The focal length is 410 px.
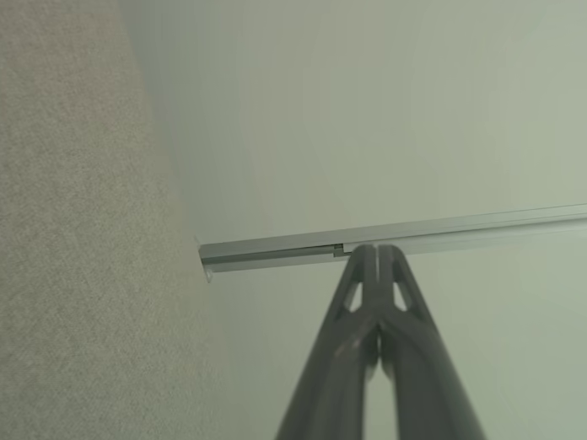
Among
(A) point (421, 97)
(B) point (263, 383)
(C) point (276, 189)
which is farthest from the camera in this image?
(B) point (263, 383)

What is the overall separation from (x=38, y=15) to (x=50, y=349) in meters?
0.173

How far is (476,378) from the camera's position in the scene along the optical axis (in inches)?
33.13

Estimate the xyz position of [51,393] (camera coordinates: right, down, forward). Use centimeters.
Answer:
(-11.4, 8.3, 22.0)

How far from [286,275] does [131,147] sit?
49.0 centimetres

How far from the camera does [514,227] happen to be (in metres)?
0.703

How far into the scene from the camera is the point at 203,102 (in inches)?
25.84

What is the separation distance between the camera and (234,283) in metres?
0.794

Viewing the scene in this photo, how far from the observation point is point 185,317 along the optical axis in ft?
1.242

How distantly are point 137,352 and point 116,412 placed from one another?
4.0cm

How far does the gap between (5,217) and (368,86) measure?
20.44 inches

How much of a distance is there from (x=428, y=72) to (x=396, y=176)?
0.563ft

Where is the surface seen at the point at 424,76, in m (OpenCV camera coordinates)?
(0.199, -0.222, 0.607)

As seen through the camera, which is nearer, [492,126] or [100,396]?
[100,396]

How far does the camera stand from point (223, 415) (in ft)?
1.472

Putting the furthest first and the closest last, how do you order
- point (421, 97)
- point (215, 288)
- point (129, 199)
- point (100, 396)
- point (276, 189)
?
point (215, 288) > point (276, 189) > point (421, 97) > point (129, 199) > point (100, 396)

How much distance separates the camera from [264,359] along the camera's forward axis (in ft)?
2.823

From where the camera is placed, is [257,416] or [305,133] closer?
[305,133]

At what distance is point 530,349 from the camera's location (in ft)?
2.639

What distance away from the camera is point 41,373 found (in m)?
0.216

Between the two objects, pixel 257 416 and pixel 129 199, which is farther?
pixel 257 416

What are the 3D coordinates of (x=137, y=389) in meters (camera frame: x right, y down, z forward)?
(-0.099, 0.111, 0.292)
